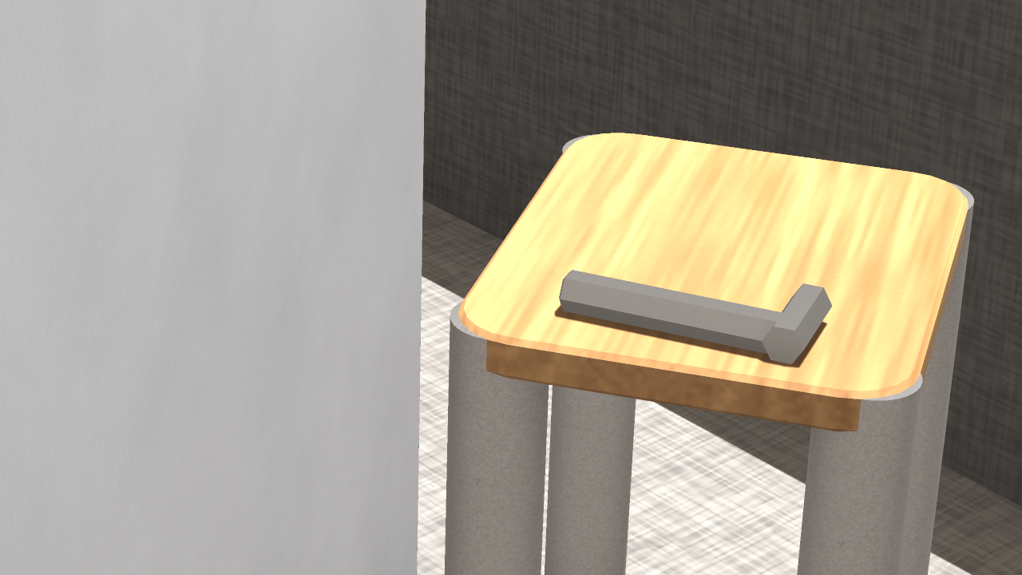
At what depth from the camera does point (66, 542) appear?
1.170 ft

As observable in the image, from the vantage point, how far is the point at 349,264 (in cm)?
48.7

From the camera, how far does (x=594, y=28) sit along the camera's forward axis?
69.2 cm

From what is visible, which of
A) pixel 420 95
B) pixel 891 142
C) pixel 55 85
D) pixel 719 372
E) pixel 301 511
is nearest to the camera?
pixel 55 85

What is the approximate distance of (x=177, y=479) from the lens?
40.2 cm

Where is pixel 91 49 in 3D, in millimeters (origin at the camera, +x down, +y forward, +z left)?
(-33, 341, 57)

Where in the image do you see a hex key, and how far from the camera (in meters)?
[699,314], 0.424 meters

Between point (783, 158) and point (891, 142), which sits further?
point (891, 142)

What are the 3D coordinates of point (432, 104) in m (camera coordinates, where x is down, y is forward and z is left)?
(-0.056, 0.757, 0.024)

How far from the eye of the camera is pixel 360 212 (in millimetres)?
490

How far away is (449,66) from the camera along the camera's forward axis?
74.6 cm

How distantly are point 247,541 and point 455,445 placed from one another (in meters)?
0.041

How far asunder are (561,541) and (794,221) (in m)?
0.101

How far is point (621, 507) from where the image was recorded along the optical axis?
53.1 cm

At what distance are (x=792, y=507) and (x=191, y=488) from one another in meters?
0.243

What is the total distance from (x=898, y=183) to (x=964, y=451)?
0.525 ft

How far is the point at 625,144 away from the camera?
50.2 centimetres

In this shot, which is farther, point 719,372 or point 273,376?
point 273,376
